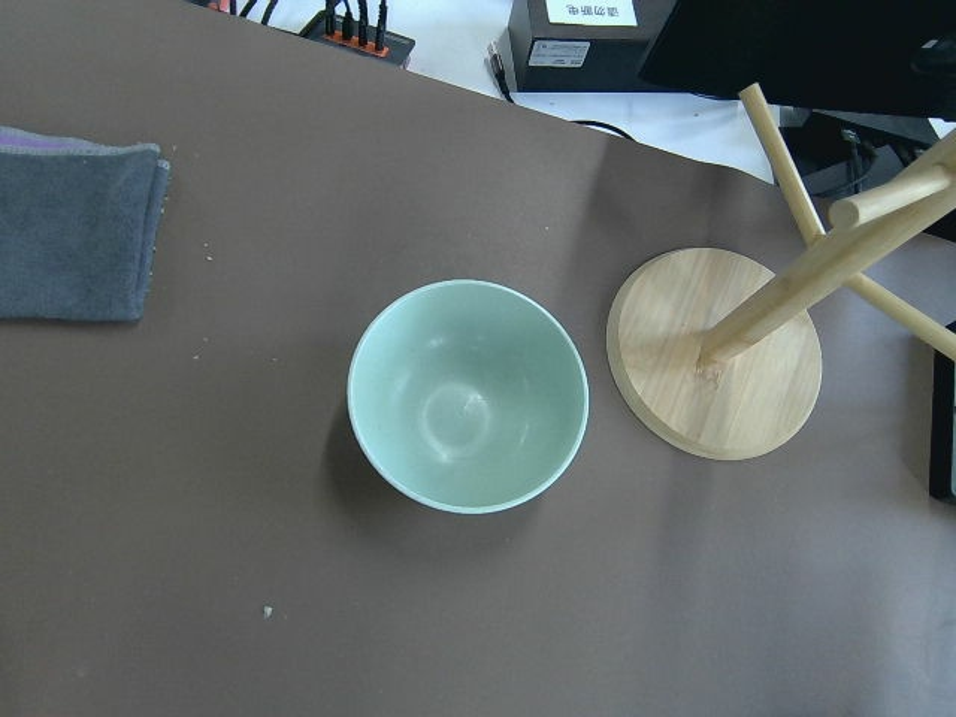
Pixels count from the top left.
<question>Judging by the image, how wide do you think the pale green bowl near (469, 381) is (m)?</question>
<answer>Just about 0.133 meters.</answer>
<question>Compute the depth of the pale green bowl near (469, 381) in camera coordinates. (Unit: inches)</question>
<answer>Around 16.8 inches.</answer>
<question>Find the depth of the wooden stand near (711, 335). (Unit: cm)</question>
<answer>Roughly 44.7 centimeters from the viewpoint.</answer>
